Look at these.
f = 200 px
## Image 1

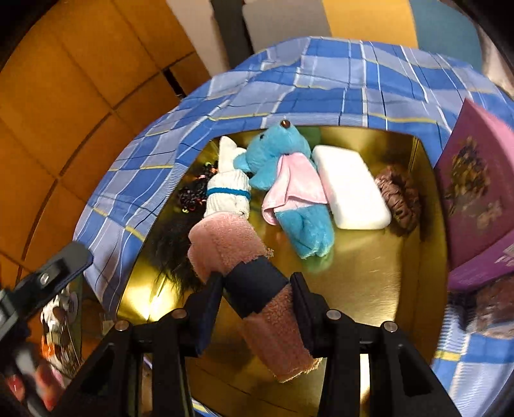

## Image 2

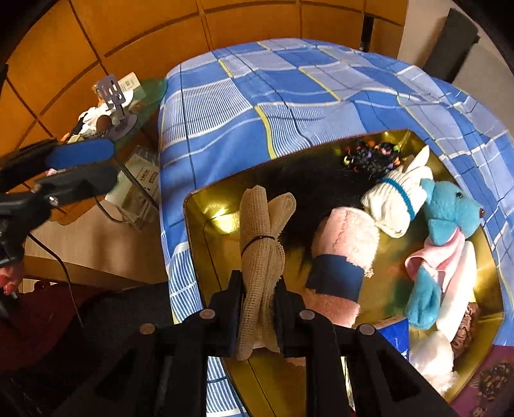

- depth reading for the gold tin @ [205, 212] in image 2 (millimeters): 168
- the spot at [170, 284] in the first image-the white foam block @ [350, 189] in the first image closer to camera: white foam block @ [350, 189] in the first image
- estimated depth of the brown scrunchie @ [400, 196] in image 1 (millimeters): 149
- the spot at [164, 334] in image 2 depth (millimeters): 66
